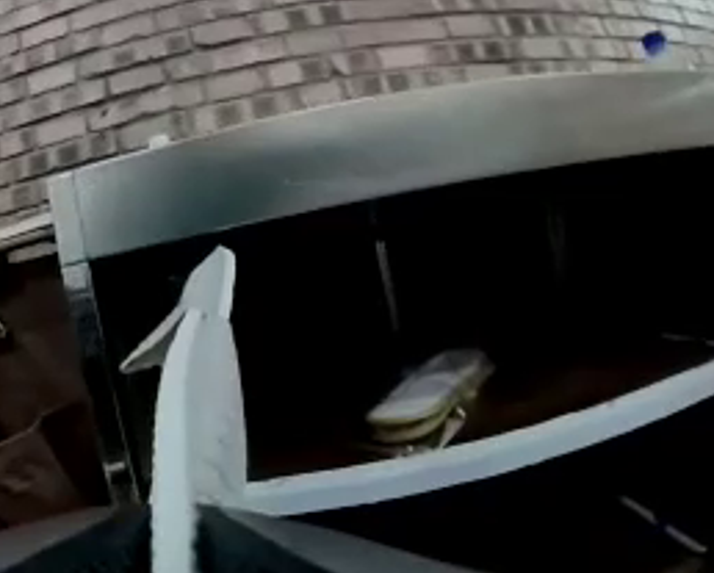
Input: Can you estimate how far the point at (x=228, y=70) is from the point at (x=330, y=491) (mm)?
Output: That's roughly 756 mm.
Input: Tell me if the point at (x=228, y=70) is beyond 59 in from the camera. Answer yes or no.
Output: No.
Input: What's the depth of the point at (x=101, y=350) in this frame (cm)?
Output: Maybe 27.6 cm.
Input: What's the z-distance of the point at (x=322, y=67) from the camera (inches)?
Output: Somewhere near 31.6 in.
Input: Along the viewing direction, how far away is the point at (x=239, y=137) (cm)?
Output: The camera is 29.2 cm from the point at (x=239, y=137).
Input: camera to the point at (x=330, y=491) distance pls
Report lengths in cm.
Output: Approximately 34.7 cm.
